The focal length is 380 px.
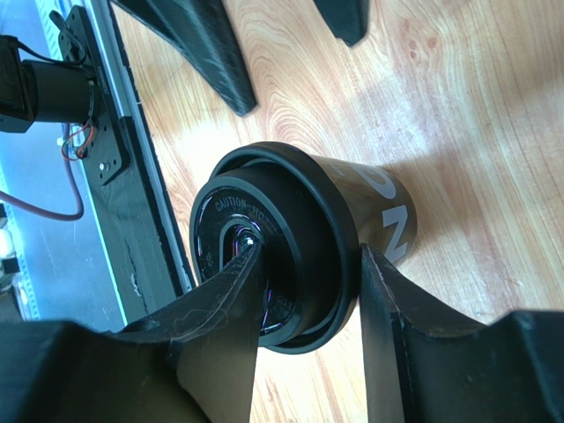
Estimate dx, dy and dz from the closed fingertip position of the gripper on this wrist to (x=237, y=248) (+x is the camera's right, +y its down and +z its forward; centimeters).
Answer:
(-2.8, -0.1, 0.7)

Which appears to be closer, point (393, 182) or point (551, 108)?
point (551, 108)

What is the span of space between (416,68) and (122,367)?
205 millimetres

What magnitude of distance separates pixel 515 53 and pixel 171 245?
1.130ft

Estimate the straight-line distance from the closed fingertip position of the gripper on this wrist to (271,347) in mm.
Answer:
43

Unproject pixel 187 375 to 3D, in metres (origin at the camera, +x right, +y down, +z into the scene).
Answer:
(-0.014, 0.024, 0.058)

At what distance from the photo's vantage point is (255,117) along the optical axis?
29.0 centimetres

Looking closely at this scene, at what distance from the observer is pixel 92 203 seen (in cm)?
49.8

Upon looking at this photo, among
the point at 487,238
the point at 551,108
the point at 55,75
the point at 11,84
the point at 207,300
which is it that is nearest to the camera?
the point at 207,300

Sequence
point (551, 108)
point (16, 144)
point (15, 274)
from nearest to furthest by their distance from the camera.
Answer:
1. point (551, 108)
2. point (16, 144)
3. point (15, 274)

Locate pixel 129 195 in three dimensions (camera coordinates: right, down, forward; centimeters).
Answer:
(-16.7, -1.8, 43.3)

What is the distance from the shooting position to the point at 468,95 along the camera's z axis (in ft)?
0.61

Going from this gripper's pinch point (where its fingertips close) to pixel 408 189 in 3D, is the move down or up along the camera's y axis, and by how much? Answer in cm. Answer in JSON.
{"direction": "up", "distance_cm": 2.9}

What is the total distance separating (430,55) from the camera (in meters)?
0.20

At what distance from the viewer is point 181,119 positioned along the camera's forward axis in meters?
0.35

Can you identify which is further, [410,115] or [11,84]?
[11,84]

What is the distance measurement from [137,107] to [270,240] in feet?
1.11

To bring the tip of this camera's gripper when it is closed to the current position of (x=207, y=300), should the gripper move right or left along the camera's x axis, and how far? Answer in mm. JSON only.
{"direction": "left", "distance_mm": 28}

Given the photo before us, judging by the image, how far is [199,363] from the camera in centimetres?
6.3

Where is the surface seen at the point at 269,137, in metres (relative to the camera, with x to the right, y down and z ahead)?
(-0.009, -0.055, 0.282)

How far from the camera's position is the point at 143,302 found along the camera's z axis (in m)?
0.44

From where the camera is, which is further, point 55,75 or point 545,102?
point 55,75

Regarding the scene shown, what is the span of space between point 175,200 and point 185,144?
58mm

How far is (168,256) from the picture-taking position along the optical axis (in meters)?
0.41

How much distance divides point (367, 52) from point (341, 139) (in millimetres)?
54

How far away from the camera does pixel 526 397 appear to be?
0.03 metres

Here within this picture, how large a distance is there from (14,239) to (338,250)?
32.06 inches
